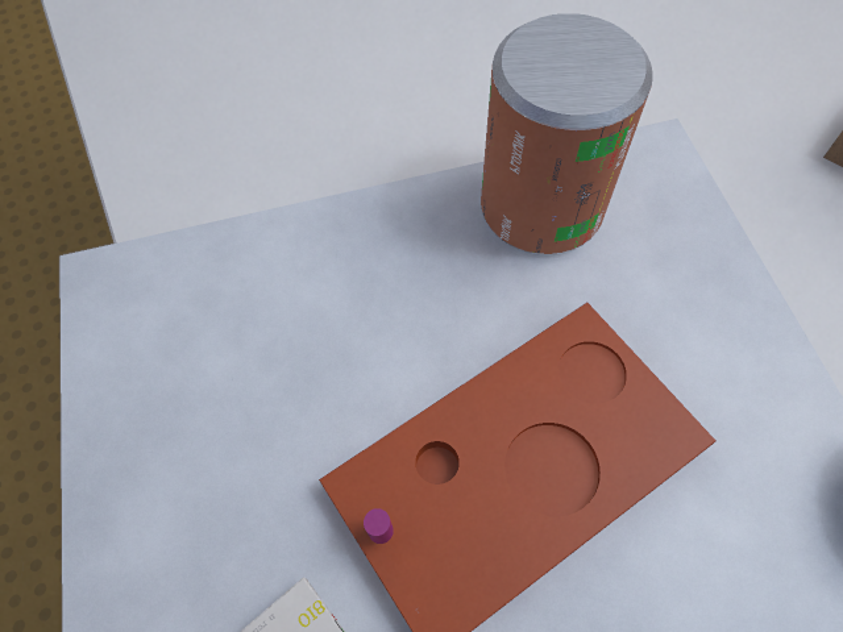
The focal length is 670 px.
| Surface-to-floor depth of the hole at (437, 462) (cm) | 1.0 |
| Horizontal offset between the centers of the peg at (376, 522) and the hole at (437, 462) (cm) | 4.1 |
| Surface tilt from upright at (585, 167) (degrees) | 0 |
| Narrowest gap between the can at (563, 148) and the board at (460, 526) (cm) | 3.8 |
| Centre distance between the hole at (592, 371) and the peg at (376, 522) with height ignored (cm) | 13.1 |
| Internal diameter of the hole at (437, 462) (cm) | 2.1 |
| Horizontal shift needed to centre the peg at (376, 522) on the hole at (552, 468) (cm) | 8.6 |
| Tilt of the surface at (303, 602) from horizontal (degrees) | 0 |
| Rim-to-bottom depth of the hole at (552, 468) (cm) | 0.4 |
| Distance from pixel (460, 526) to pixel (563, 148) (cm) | 18.0 |
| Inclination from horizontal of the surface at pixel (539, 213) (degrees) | 90 |
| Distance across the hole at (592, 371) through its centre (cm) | 3.4 |
